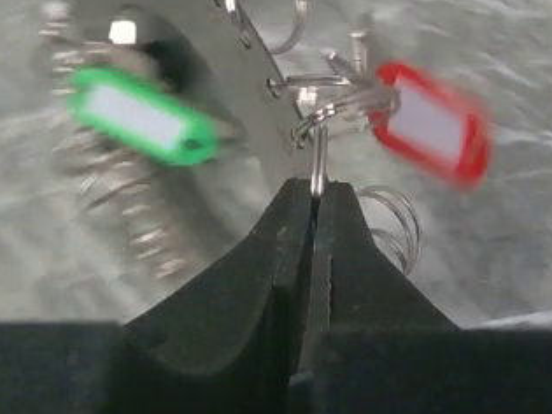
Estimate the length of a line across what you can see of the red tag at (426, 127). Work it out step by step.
True span ≈ 2.5 cm
Edges: (410, 159), (448, 88)
Span in the image = sqrt((448 - 410)^2 + (159 - 88)^2) = 81 px
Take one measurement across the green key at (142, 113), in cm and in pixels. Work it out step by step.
True span ≈ 1.9 cm
Edges: (128, 144), (154, 89)
Span in the image = sqrt((154 - 128)^2 + (144 - 89)^2) = 61 px
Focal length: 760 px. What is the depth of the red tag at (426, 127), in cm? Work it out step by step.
Distance = focal length * true span / span in the image = 760 * 2.5 / 81 = 23.5 cm
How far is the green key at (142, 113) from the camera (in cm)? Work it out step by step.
Distance = focal length * true span / span in the image = 760 * 1.9 / 61 = 23.7 cm
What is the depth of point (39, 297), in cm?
29.7
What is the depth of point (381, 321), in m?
0.081
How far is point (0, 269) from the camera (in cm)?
30.1
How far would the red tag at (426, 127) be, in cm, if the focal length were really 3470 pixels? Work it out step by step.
Distance = focal length * true span / span in the image = 3470 * 2.5 / 81 = 107.1 cm
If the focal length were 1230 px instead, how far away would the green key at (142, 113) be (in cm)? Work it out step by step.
Distance = focal length * true span / span in the image = 1230 * 1.9 / 61 = 38.3 cm
